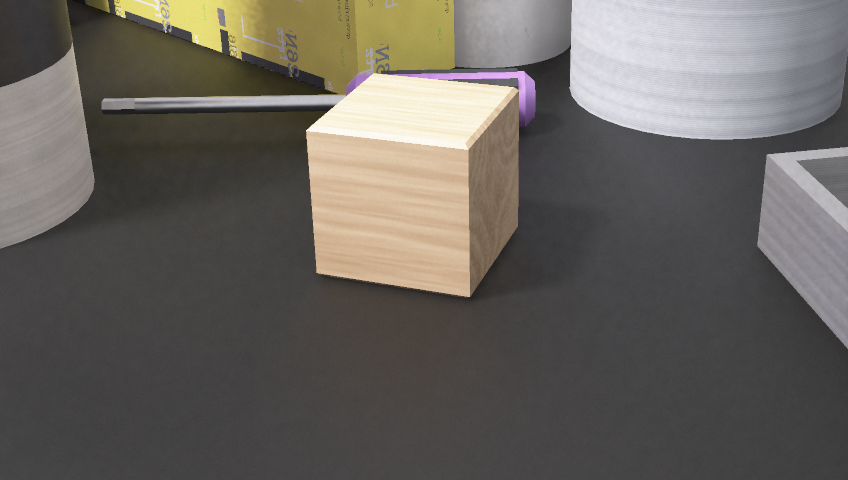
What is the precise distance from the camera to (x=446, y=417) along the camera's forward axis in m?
0.241

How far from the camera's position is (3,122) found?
0.300 metres

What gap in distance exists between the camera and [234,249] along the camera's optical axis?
30.6 cm

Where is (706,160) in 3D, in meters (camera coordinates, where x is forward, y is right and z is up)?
(0.347, 0.078, 0.022)

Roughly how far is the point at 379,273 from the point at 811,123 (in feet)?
0.501

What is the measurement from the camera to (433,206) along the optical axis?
0.273 meters

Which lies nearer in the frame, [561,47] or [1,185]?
[1,185]

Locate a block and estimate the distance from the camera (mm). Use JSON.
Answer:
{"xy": [415, 183], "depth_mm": 272}

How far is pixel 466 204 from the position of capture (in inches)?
10.63

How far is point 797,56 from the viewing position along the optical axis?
1.156 feet

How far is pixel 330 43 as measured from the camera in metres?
0.394

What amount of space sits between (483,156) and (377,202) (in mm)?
25

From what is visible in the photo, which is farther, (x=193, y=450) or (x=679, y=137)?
(x=679, y=137)

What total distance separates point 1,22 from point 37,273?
0.059 m

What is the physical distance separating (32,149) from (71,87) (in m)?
0.022

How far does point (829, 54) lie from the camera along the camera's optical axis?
14.18 inches

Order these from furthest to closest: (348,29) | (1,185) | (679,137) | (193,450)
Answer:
1. (348,29)
2. (679,137)
3. (1,185)
4. (193,450)

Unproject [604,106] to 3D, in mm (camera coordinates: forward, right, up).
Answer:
(374, 54, 40)
